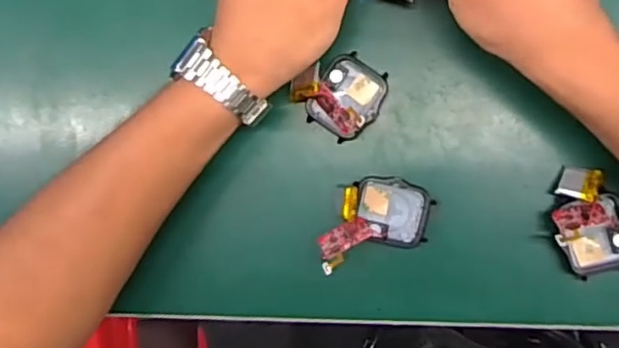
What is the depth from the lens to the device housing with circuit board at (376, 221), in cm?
35.5
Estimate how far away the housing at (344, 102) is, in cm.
35.4
